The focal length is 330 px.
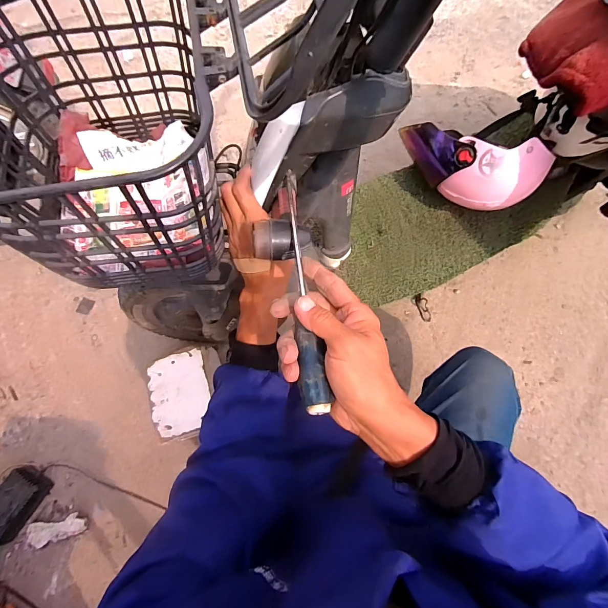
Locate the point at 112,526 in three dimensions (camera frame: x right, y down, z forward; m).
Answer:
(-0.472, 0.547, 0.816)

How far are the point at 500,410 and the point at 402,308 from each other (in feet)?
1.512

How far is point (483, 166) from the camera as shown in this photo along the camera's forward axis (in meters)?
0.649

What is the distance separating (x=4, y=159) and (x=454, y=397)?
0.749 meters

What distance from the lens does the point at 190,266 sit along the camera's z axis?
1.326 feet

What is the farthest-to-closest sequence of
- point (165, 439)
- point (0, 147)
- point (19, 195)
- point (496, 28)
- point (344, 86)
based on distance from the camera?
point (496, 28)
point (165, 439)
point (0, 147)
point (344, 86)
point (19, 195)

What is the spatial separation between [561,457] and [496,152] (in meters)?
0.788

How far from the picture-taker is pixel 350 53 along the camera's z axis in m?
0.289

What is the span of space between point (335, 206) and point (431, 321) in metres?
0.605

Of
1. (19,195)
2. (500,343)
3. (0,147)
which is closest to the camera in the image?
(19,195)

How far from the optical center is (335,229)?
2.049 ft

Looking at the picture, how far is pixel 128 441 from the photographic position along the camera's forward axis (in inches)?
34.70

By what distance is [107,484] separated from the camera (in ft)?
2.788

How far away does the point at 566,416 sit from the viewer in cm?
89.7

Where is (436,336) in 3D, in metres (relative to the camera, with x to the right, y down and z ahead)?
(0.393, 0.096, 0.984)

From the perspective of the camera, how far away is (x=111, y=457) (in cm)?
87.0

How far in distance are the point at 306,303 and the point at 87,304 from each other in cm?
98.1

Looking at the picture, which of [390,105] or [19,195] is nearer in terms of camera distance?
[19,195]

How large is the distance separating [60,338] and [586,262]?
5.351ft

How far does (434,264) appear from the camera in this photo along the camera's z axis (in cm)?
78.6

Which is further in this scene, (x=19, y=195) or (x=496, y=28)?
(x=496, y=28)

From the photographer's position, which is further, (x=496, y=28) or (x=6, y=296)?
(x=496, y=28)

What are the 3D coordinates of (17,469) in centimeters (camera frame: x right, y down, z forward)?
(-70.1, 40.4, 81.1)
